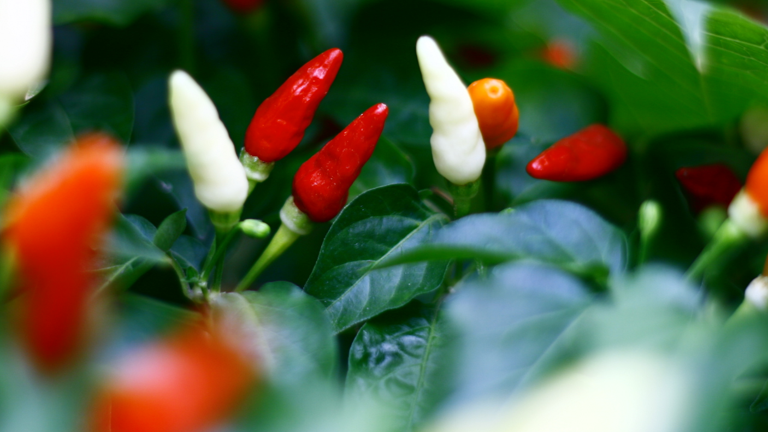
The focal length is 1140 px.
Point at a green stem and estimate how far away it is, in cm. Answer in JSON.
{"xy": [270, 255], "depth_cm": 21.5}
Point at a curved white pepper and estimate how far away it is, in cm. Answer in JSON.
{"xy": [13, 22], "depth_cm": 16.2}
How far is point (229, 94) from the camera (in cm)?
25.3
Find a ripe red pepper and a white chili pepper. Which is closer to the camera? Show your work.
Ripe red pepper: at (61, 246), depth ≈ 14.7 cm
White chili pepper: at (206, 147), depth ≈ 18.5 cm
Compare the depths: 14.7 < 18.5
Closer to the camera: ripe red pepper
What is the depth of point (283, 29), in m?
0.292
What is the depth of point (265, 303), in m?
0.194
